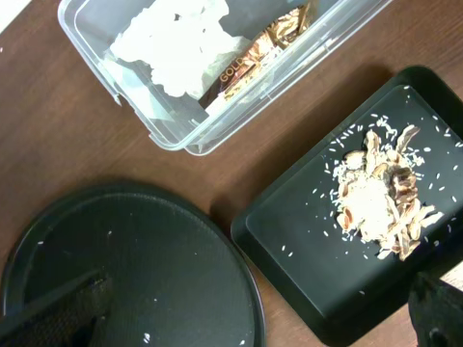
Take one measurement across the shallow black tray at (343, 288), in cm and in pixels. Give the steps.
True span ≈ 18.9 cm
Edge pixels: (322, 140), (440, 274)
Apparent span = √((440 - 322)² + (274 - 140)²) = 179 px
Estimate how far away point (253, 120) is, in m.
0.38
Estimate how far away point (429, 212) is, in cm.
34.6
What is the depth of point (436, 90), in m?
0.32
